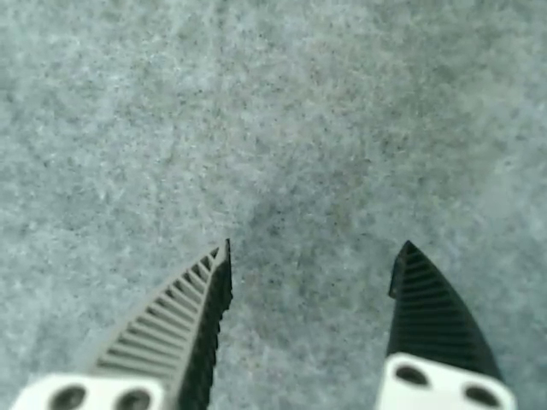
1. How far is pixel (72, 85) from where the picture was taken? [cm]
I'd say 12.4 cm.
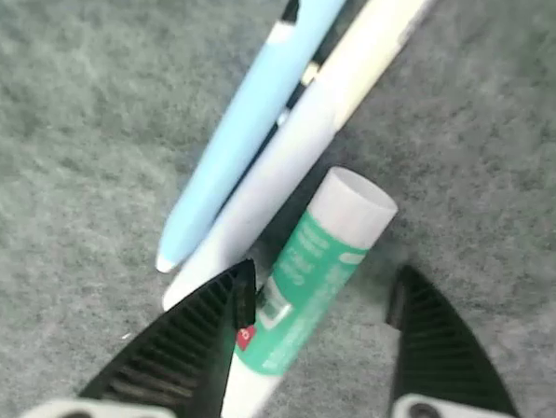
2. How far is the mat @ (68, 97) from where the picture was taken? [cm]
I'd say 10.7 cm.
